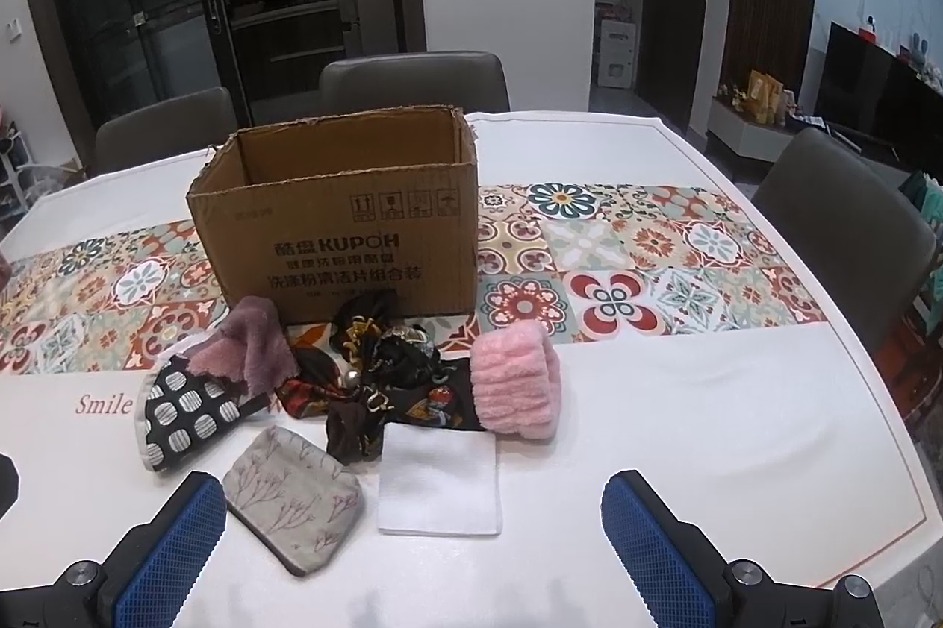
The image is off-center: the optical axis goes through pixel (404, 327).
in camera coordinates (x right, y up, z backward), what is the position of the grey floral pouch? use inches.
(-3.5, -4.2, -12.1)
